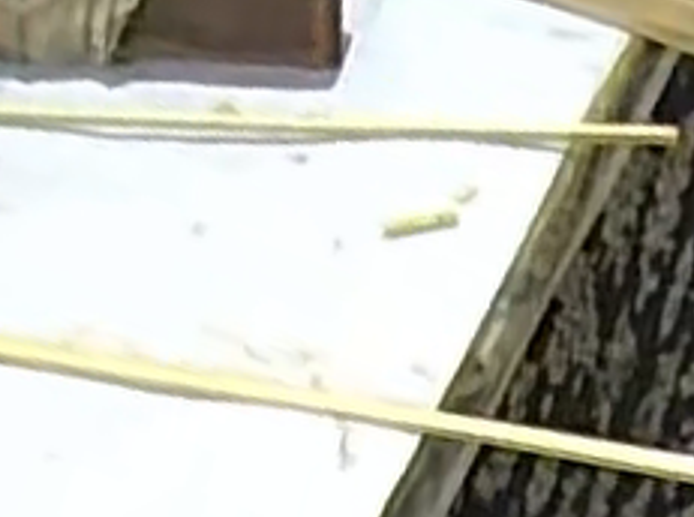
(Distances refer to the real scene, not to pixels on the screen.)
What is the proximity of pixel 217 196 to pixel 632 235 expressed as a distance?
15.1 cm

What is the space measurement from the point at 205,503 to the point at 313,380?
4.2 cm

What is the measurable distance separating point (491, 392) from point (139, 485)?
0.09m

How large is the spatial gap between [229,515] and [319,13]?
0.16 metres

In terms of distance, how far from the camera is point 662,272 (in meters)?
0.61

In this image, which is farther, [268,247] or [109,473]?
[268,247]

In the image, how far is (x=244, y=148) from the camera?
48.8 cm

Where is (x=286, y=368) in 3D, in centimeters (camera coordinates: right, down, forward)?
(-1.4, 2.6, 42.7)

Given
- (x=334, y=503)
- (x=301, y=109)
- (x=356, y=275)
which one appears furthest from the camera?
(x=301, y=109)

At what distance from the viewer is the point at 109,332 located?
1.452ft

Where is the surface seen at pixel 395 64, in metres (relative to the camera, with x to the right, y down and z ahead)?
(0.014, -0.055, 0.510)

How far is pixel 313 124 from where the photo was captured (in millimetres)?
485

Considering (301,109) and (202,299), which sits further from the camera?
(301,109)

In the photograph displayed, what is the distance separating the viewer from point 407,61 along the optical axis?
0.51 meters

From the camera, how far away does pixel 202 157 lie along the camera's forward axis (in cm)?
48.9

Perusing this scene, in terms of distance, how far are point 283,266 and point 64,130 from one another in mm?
86

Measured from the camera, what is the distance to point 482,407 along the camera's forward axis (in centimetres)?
43.1

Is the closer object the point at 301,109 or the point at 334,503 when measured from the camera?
the point at 334,503

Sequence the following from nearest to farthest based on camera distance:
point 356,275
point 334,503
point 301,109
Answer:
point 334,503 → point 356,275 → point 301,109

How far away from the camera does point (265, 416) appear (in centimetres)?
41.6

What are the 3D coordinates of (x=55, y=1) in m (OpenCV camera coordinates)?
(-0.082, -0.072, 0.510)

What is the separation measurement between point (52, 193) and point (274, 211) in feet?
0.21

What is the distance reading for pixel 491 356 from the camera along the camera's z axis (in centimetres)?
43.2
